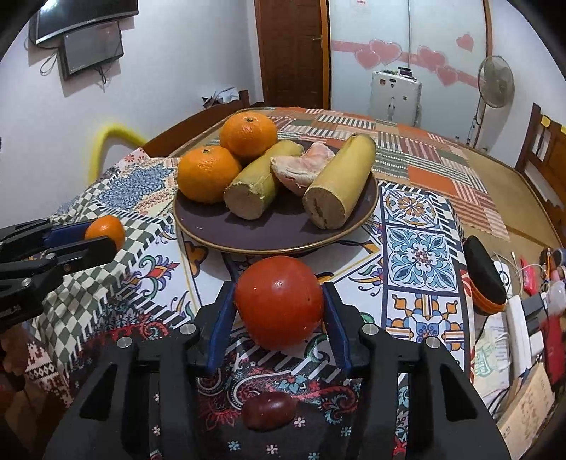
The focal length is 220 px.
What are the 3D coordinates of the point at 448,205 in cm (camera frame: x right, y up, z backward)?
(19.9, 3.4, -19.4)

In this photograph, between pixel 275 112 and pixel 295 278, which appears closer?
pixel 295 278

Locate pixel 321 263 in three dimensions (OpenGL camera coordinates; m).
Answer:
(0.033, -0.021, -0.159)

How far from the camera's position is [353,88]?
1536mm

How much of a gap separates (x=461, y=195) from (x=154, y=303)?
79.7cm

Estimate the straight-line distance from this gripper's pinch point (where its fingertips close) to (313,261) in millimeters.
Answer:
45

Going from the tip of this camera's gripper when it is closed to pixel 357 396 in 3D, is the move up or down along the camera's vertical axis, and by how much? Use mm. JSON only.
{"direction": "down", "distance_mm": 53}

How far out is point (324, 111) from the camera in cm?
107.8

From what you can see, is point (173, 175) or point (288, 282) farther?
point (173, 175)

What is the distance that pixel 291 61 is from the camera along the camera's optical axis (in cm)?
197.3

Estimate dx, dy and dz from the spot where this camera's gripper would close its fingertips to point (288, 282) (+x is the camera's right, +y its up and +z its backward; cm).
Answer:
(0.4, 1.4, 2.9)

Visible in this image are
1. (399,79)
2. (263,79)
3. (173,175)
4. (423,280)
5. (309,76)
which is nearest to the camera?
(423,280)

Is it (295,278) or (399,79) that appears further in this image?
(399,79)

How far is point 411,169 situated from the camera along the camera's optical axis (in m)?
0.605

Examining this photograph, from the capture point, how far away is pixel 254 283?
0.103 meters

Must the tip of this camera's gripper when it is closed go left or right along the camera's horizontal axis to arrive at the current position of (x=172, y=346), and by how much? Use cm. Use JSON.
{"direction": "left", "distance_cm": 3.8}

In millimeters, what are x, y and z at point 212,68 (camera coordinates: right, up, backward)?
(-603, 1574, -1560)

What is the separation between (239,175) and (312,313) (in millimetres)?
125

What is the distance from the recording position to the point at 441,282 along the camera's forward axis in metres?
0.132

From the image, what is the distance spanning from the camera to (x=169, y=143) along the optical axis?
768mm

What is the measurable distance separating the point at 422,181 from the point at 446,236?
0.518 metres

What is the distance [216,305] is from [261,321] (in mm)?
22

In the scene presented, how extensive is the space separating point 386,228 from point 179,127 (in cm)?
91.9

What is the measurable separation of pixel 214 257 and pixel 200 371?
112 millimetres

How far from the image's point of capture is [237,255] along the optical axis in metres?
0.168

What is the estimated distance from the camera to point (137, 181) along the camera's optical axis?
29.2 cm

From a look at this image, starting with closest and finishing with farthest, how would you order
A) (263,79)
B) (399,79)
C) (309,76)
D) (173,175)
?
(173,175) < (399,79) < (309,76) < (263,79)
